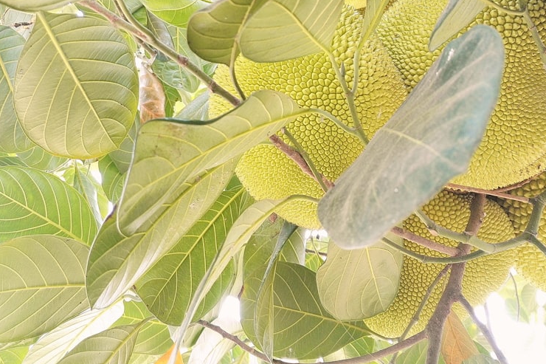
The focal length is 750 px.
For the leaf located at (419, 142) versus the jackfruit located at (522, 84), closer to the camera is the leaf.
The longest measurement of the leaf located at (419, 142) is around 0.165m.
